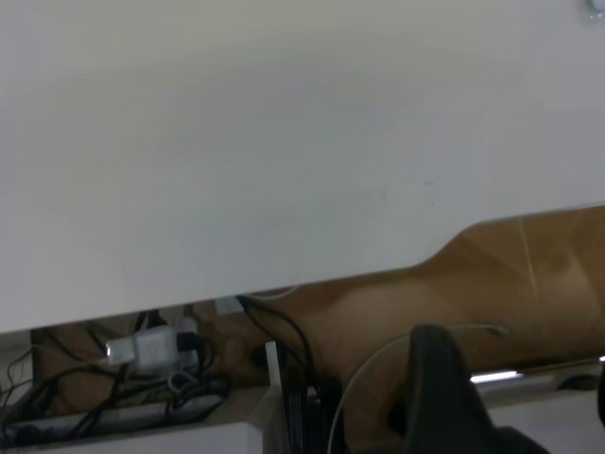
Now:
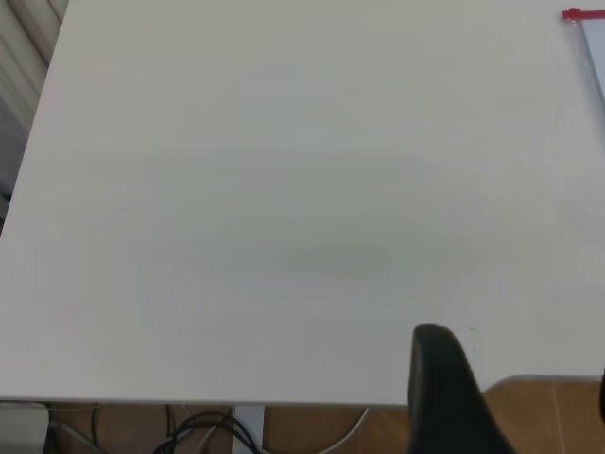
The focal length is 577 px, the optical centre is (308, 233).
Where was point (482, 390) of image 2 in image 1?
[442, 244]
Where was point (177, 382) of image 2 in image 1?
[131, 293]
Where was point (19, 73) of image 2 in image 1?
out of view
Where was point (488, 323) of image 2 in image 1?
[442, 175]
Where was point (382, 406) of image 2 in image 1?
[345, 278]
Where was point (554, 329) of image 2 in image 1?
[510, 169]
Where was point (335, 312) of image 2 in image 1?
[282, 191]
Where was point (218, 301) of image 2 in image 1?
[155, 200]
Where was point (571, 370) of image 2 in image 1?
[529, 208]
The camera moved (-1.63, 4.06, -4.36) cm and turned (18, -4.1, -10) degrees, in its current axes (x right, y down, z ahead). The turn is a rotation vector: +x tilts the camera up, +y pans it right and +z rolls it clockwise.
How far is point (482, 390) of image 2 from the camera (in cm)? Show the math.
Same point in image 1: (442, 244)
Lens distortion: small
Corrected for the turn = (442, 244) rotated by (-18, 4.1, 10) degrees = (476, 464)
Shift in y = 464 − 390 = 74 px
Pixels from centre = 464 − 233 = 231 px
Depth = (focal length × move down − pixels from centre × move ahead) ÷ shift = (577 × 4.06 − 231 × (-4.36)) ÷ 74 = (2342.62 − (-1007.16)) ÷ 74 = 3349.78 ÷ 74 = 45.3 cm
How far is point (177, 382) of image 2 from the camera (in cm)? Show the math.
Same point in image 1: (131, 293)
Lens distortion: small
Corrected for the turn = (131, 293) rotated by (-18, 4.1, 10) degrees = (139, 453)
Shift in y = 453 − 382 = 71 px
Pixels from centre = 453 − 233 = 220 px
Depth = (focal length × move down − pixels from centre × move ahead) ÷ shift = (577 × 4.06 − 220 × (-4.36)) ÷ 71 = (2342.62 − (-959.2)) ÷ 71 = 3301.82 ÷ 71 = 46.5 cm
